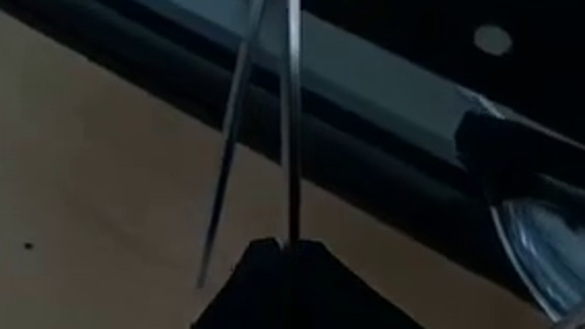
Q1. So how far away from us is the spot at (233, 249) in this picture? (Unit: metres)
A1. 0.176

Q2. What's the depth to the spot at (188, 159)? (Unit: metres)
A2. 0.188

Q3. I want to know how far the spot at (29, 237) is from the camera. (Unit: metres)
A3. 0.170

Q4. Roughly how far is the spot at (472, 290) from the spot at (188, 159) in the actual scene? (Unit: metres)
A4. 0.083

